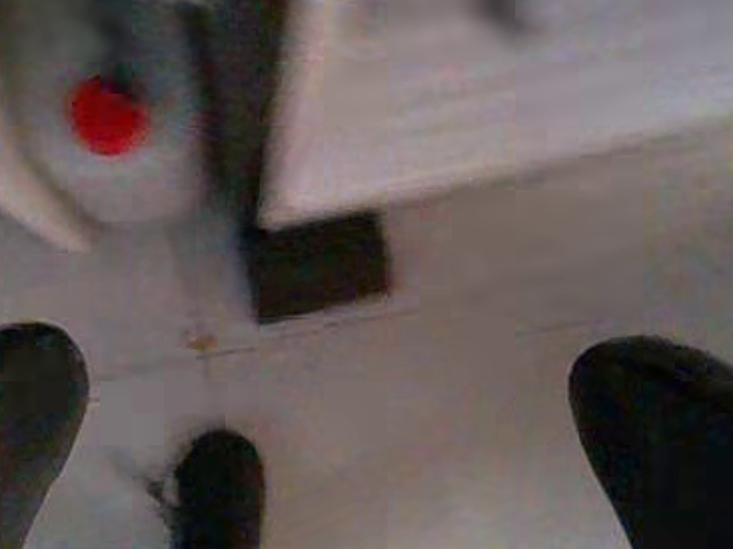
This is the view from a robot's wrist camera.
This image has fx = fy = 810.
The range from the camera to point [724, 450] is 0.080 meters.
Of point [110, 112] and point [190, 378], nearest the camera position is point [110, 112].
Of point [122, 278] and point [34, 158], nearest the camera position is point [34, 158].
